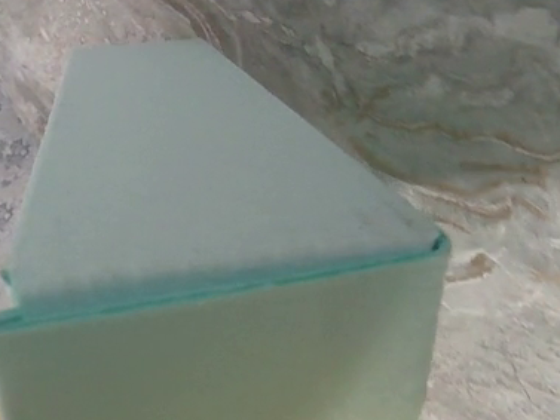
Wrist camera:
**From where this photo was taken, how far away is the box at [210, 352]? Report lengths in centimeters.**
4.8 centimeters

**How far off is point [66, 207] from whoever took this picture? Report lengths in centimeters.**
5.8 centimeters

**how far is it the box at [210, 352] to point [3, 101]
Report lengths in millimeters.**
784 millimeters

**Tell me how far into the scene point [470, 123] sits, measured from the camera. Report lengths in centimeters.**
13.5 centimeters

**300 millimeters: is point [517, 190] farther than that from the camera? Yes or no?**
no

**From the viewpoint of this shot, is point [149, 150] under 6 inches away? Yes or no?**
yes

